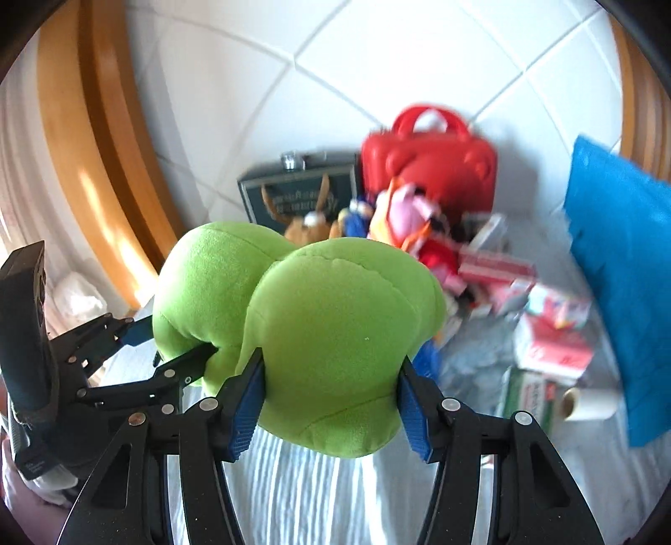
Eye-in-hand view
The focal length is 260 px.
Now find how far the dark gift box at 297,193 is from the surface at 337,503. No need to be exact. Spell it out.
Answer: fifty-six centimetres
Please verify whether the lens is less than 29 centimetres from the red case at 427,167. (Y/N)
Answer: N
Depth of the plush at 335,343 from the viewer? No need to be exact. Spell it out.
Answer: ten centimetres
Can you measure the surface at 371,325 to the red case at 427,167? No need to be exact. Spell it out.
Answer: forty-five centimetres
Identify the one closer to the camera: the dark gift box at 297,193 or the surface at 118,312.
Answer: the dark gift box at 297,193
